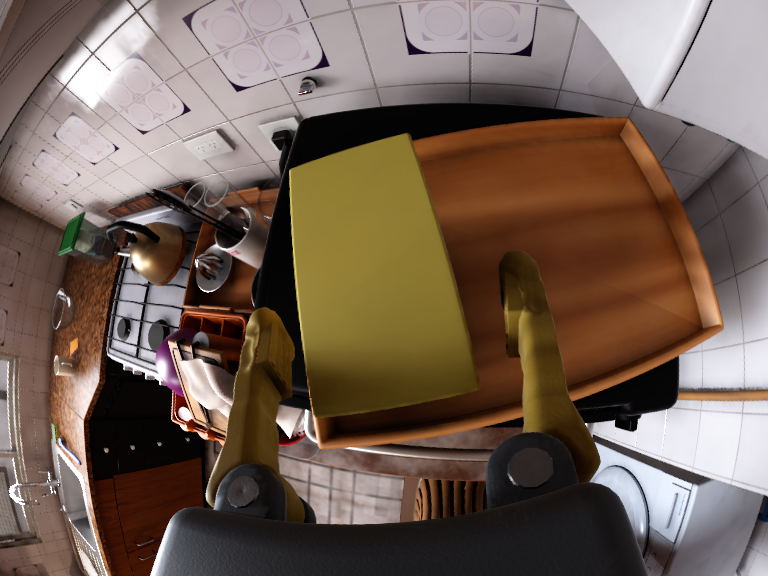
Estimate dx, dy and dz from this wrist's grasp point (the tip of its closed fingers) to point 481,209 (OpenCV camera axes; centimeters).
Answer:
(8.6, -7.9, 11.9)

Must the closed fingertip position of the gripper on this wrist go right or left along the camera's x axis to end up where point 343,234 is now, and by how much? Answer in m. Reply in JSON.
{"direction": "left", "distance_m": 0.018}

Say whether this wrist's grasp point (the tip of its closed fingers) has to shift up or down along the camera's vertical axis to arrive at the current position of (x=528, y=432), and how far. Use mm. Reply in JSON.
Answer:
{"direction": "down", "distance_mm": 22}

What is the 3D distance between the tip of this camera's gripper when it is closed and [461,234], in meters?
0.14

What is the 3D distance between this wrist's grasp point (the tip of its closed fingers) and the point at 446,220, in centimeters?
15.0

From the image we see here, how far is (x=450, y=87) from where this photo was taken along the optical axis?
1.296 ft

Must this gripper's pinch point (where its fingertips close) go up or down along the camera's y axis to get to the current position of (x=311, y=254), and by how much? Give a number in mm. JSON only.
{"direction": "up", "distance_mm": 21}

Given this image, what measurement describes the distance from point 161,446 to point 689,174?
90.39 inches

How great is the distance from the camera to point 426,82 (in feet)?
1.28

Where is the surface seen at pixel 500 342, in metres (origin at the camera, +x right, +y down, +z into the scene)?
(0.092, 0.043, 0.222)

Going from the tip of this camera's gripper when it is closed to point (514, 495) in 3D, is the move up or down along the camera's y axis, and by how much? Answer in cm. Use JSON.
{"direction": "down", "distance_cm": 3.0}

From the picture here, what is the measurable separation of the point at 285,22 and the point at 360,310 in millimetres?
433

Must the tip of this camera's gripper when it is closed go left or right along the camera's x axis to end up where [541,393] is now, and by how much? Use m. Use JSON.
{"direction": "right", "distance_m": 0.036}

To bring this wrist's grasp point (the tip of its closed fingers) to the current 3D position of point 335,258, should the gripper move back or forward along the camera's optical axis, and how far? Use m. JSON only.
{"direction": "back", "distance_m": 0.024}

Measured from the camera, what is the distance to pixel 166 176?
2.106 feet

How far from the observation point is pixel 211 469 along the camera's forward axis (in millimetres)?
1465

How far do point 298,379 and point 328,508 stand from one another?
1.53m

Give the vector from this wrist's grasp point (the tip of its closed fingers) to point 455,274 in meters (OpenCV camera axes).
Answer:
(0.057, -0.019, 0.108)

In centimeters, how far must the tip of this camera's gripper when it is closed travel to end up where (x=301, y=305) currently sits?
4.2

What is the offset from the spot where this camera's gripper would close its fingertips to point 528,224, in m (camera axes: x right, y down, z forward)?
(0.126, -0.064, 0.106)
